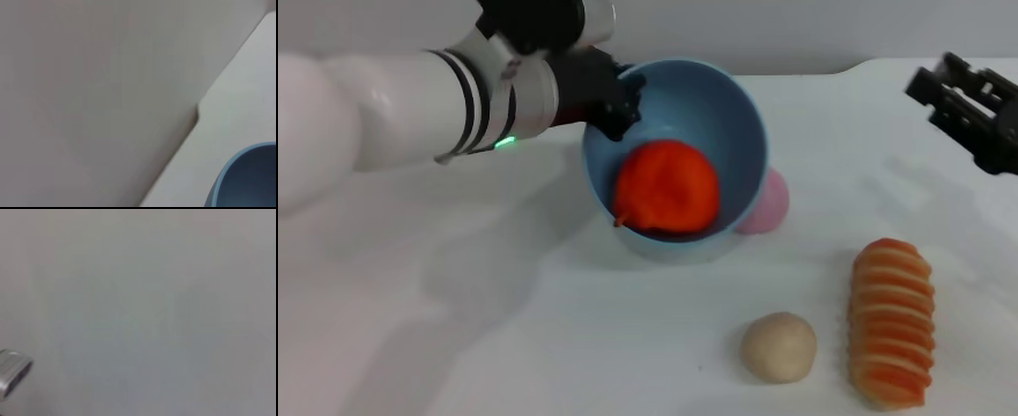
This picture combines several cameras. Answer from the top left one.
Depth estimate for the spot at pixel <102, 50>, please. (Unit: cm) Roughly is fine. Answer in JSON.
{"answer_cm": 31}

depth of the spot at pixel <33, 157>
(Unit: cm) Roughly is fine. Answer in JSON.
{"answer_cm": 27}

What is the distance between the spot at pixel <35, 190> and the spot at pixel <33, 157>, measured point to point (cm)? Roughly is fine. Answer in JSON.
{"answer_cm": 4}

Is the spot at pixel <102, 57> more distant from the camera than 60 cm? Answer in JSON.
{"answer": false}

How far away does the spot at pixel <35, 190> sit from the point where this was shot (cm)? Roughly is fine. Answer in JSON.
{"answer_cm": 28}

The spot at pixel <78, 171> is how far from the camera (cm)? Roughly is fine. Answer in JSON.
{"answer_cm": 32}

What's the straight distance from the spot at pixel <102, 50> over to the spot at pixel <74, 137> (cm)? Roughly is fine. Answer in JSON.
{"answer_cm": 11}

Range to the spot at pixel <118, 104> (cm)? Roughly is fine. Answer in JSON.
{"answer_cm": 34}

